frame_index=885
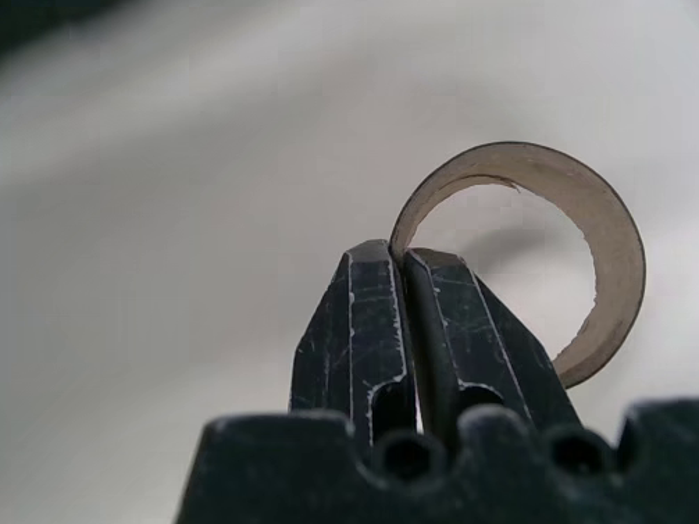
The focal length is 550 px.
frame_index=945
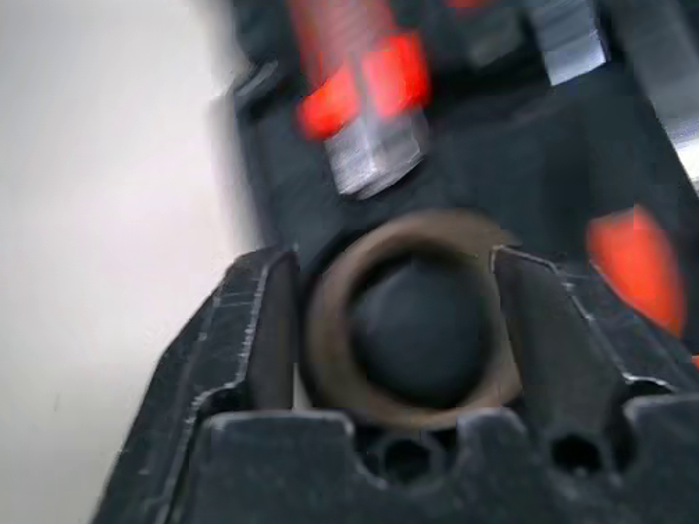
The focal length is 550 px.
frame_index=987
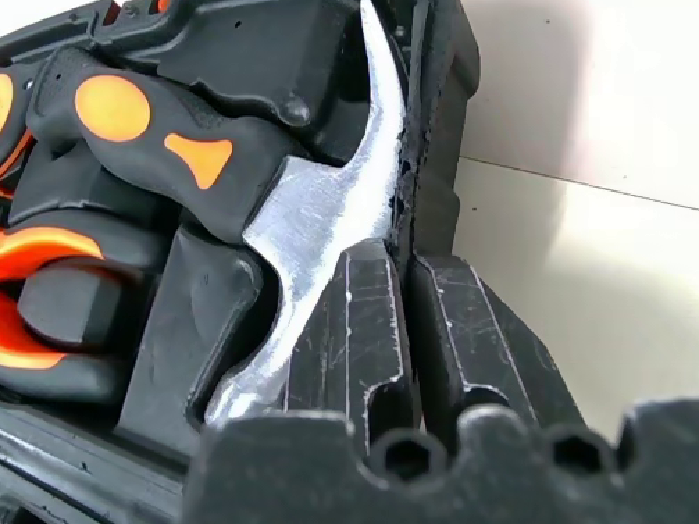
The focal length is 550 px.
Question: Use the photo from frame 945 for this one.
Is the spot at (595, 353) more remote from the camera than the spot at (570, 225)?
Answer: no

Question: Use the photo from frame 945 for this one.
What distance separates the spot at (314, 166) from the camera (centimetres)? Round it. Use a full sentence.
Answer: Looking through the camera, the spot at (314, 166) is about 15 cm away.

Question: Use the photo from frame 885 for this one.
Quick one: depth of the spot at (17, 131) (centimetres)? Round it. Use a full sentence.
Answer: Seen from the camera, the spot at (17, 131) lies at a depth of 15 cm.

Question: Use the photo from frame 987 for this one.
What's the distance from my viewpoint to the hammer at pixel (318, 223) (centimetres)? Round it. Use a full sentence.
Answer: The distance between the lens and the hammer at pixel (318, 223) is 12 cm.

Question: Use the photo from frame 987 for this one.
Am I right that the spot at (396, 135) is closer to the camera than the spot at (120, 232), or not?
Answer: yes

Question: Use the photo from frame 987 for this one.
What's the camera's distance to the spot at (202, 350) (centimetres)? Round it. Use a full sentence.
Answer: From where the picture was taken, the spot at (202, 350) is about 13 cm away.

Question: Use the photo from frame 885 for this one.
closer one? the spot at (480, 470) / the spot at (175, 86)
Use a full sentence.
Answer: In the depth comparison of the spot at (480, 470) and the spot at (175, 86), the closer one is the spot at (480, 470).

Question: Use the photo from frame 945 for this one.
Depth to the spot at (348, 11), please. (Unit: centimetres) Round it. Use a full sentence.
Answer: Relative to the camera, the spot at (348, 11) sits at a depth of 16 cm.

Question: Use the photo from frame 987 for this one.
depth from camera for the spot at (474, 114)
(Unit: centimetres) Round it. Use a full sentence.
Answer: Looking through the camera, the spot at (474, 114) is about 15 cm away.

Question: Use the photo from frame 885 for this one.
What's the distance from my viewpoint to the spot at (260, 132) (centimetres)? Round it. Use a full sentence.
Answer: From where the picture was taken, the spot at (260, 132) is about 16 cm away.

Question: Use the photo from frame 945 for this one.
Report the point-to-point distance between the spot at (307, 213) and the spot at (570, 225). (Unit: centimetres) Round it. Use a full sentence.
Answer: Going straight from the spot at (307, 213) to the spot at (570, 225) covers 7 cm.

